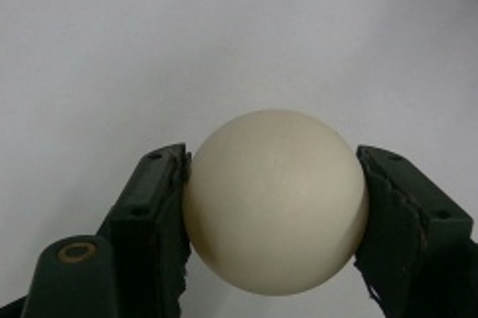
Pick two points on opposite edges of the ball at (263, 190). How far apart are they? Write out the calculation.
True size: about 3.4 cm
Edge pixels: (210, 137), (341, 268)
Apparent size = sqrt((341 - 210)^2 + (268 - 137)^2) = 185 px
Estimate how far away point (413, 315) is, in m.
0.068
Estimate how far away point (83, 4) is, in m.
0.207
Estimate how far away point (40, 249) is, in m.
0.172
